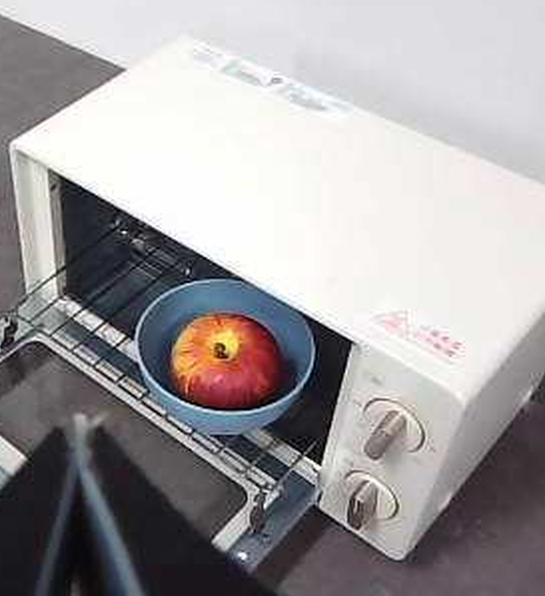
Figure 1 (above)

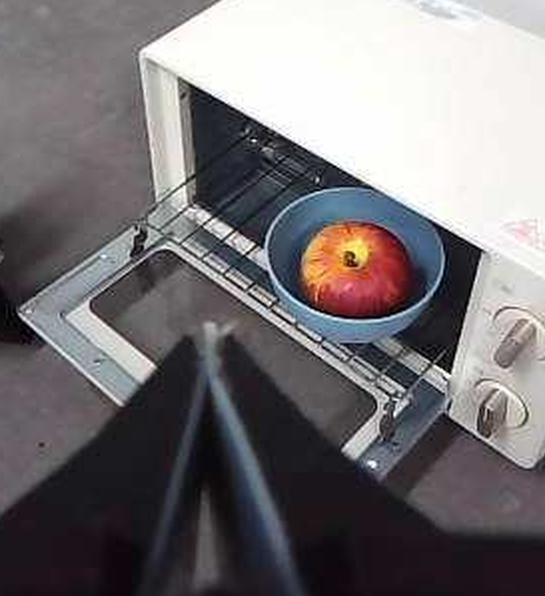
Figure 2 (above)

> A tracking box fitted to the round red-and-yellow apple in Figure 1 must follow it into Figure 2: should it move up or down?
Up
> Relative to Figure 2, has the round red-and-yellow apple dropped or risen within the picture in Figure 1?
Dropped
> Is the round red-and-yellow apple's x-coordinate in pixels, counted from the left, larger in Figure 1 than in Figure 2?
No
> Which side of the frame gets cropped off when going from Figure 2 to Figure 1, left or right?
Left
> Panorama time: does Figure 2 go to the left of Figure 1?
Yes
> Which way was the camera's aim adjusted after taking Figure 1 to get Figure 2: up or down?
Down
